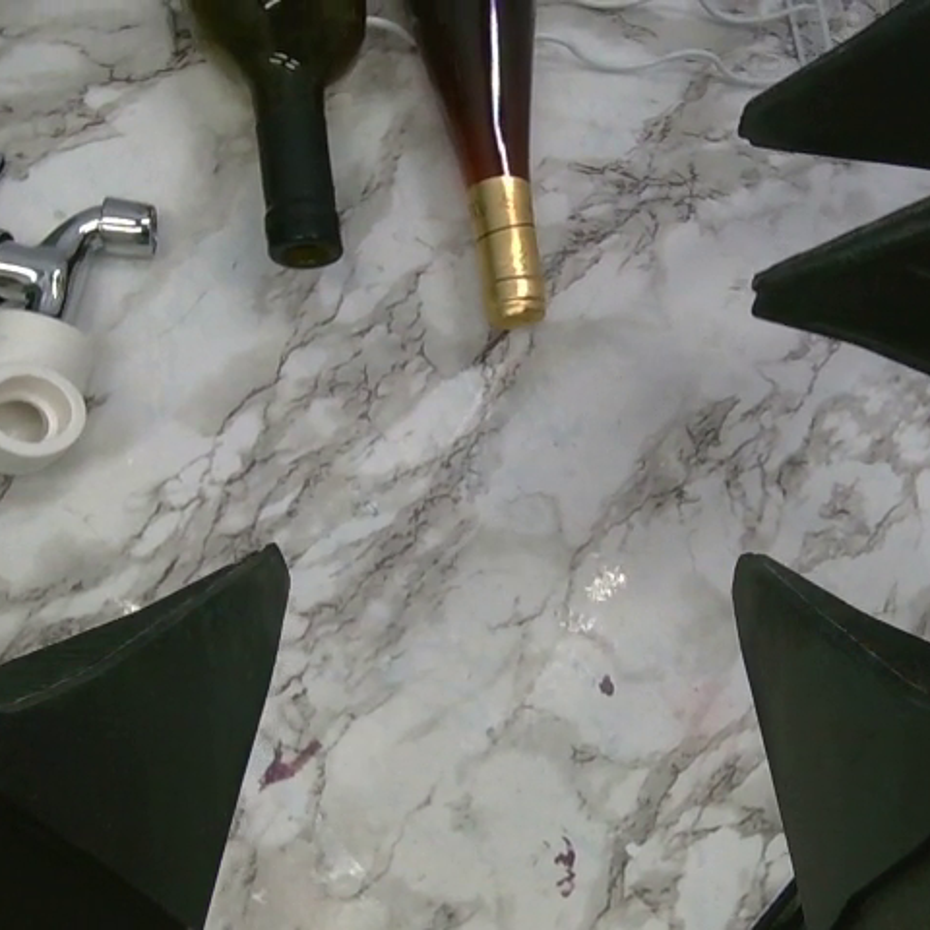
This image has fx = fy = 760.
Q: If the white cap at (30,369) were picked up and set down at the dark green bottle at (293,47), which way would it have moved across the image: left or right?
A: right
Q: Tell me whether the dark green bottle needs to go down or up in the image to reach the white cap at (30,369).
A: down
